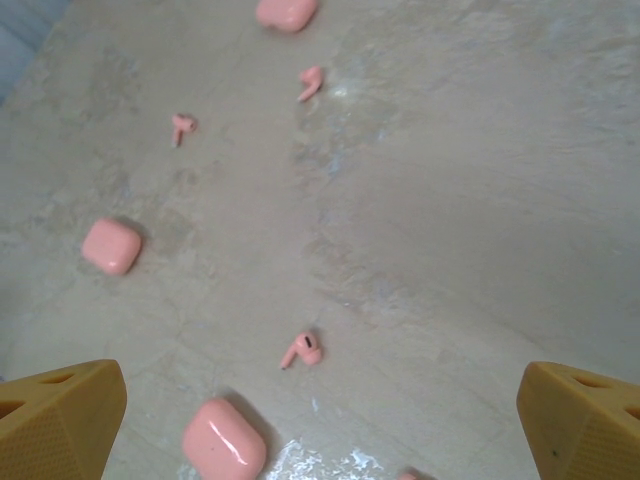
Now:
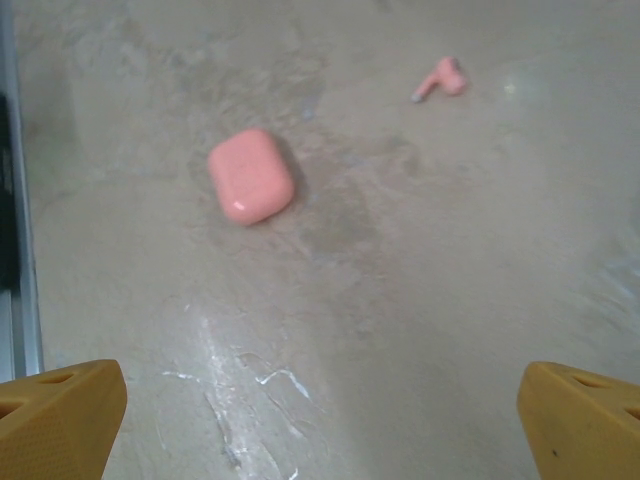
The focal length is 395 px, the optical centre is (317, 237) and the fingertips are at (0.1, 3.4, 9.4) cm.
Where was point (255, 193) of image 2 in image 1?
[118, 253]
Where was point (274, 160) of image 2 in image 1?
[117, 228]
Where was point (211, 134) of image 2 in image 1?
[81, 243]
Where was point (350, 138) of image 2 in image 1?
[155, 189]
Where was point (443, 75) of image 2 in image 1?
[180, 125]
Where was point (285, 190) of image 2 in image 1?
[133, 239]
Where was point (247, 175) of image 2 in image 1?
[108, 247]
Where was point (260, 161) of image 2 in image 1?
[110, 234]
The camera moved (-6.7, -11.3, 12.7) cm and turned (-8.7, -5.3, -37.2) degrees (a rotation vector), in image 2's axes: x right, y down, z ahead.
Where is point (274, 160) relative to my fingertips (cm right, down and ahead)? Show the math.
Match in image 1: (117, 228)
Lens distortion: small
Corrected for the turn = (117, 228) rotated by (8.7, 5.3, 37.2) degrees = (216, 64)
Shift in y = 64 - 160 = -96 px
Pixels from centre = 64 - 237 = -173 px
Depth = (focal length · move down - pixels from centre · move ahead) / shift = (395 · (-11.3) - (-173) · 12.7) / (-96) = (-4463.5 - (-2197.1)) / (-96) = -2266.4 / (-96) = 23.6 cm
Right of the camera = (x - centre x) · depth / focal length = (274 - 317) · 23.6 / 395 = -2.6 cm
Down from the camera = (y - centre y) · depth / focal length = (160 - 237) · 23.6 / 395 = -4.6 cm
From the fingertips = (right, down, depth) - fingertips = (-2.6, -4.6, 23.6) - (0.1, 3.4, 9.4) = (-2.7, -8.0, 14.2) cm
Between the fingers? no
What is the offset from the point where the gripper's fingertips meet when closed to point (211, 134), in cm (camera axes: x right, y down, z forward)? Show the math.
Match in image 1: (81, 243)
Lens distortion: small
Corrected for the turn = (81, 243) rotated by (8.7, 5.3, 37.2) degrees = (180, 56)
Shift in y = 56 - 134 = -78 px
Pixels from centre = 56 - 237 = -181 px
Depth = (focal length · move down - pixels from centre · move ahead) / shift = (395 · (-11.3) - (-181) · 12.7) / (-78) = (-4463.5 - (-2298.7)) / (-78) = -2164.8 / (-78) = 27.8 cm
Right of the camera = (x - centre x) · depth / focal length = (211 - 317) · 27.8 / 395 = -7.5 cm
Down from the camera = (y - centre y) · depth / focal length = (134 - 237) · 27.8 / 395 = -7.2 cm
From the fingertips = (right, down, depth) - fingertips = (-7.5, -7.2, 27.8) - (0.1, 3.4, 9.4) = (-7.6, -10.6, 18.4) cm
Between the fingers? no
